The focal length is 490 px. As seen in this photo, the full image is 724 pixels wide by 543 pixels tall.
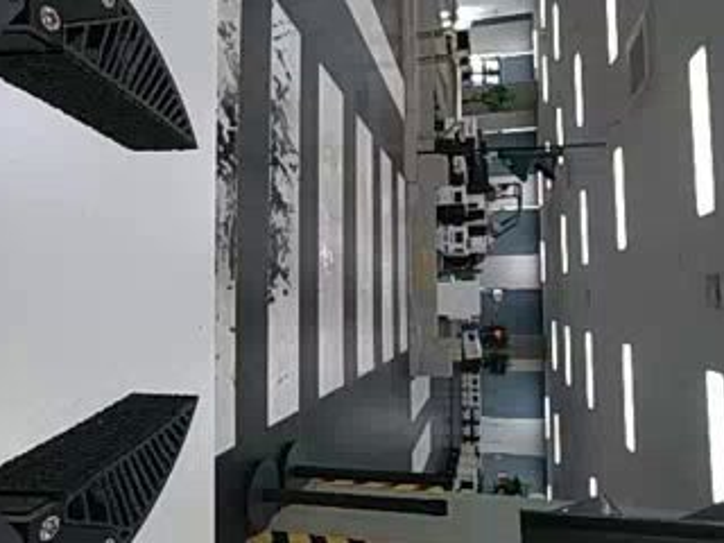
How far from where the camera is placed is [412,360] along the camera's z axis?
6.595 meters

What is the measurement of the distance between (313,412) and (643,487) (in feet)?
14.036

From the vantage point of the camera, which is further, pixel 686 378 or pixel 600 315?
pixel 600 315

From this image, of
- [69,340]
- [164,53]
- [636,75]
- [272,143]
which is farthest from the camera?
[636,75]

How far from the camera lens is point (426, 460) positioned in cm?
789.3

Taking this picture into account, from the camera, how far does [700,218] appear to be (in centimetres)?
376.3

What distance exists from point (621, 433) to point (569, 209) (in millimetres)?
4708

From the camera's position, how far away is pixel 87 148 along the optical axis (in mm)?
442

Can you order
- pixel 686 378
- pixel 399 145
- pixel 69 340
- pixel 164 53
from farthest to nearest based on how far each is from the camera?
pixel 399 145
pixel 686 378
pixel 164 53
pixel 69 340

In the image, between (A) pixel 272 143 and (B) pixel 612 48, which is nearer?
(A) pixel 272 143

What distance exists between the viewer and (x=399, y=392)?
5770 millimetres

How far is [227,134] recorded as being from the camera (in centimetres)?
214.8

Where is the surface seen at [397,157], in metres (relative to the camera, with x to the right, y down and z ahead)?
(0.427, -1.390, 5.965)

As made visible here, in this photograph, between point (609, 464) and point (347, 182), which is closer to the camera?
point (347, 182)

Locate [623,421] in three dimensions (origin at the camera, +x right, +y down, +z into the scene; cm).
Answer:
(325.3, 187.6, 603.8)

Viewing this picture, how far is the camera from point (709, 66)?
11.603 ft

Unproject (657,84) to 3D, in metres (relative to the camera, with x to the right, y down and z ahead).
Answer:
(2.850, -1.805, 4.653)

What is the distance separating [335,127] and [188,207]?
320.4 cm

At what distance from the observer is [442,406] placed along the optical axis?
10.233 m

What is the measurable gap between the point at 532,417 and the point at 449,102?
8.853 m

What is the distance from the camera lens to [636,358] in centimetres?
550.1

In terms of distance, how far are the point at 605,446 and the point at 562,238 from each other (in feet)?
15.307

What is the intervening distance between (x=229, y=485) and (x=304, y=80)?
91.01 inches
